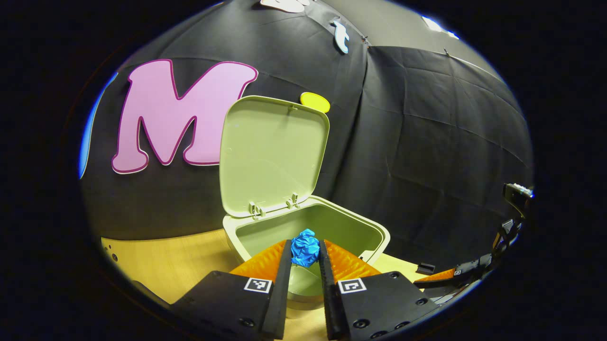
What's the depth of pixel (382, 123) in this frame? [cm] 65.6 cm.
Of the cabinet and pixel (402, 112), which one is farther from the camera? I don't see any cabinet in this image.
At which pixel can you see the blue crumpled paper, and how far away, in cm? (305, 247), 12.5 cm
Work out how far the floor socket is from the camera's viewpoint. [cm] I can't see the floor socket here.
